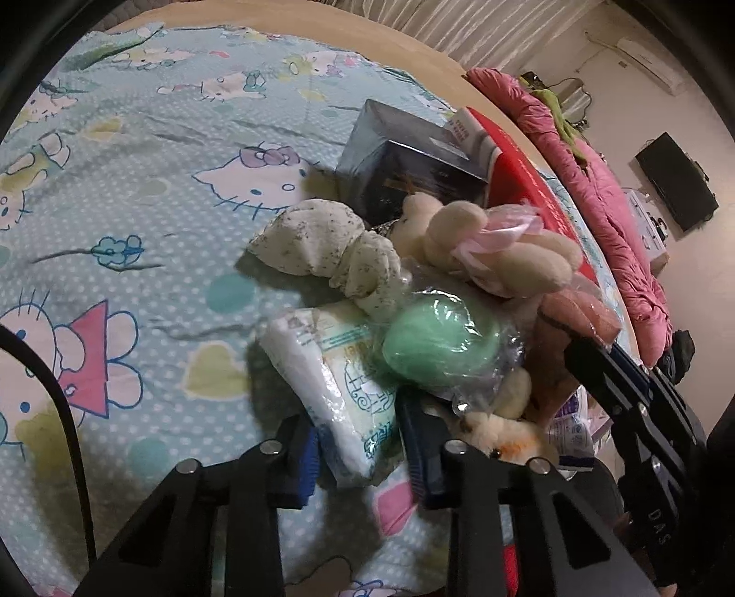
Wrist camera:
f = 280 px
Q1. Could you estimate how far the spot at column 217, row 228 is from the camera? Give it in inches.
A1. 4.9

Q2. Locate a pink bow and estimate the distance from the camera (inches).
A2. column 496, row 248, 3.8 inches

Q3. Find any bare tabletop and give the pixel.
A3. Bare tabletop not visible

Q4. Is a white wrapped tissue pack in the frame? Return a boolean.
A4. True

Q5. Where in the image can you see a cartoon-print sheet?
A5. column 138, row 193

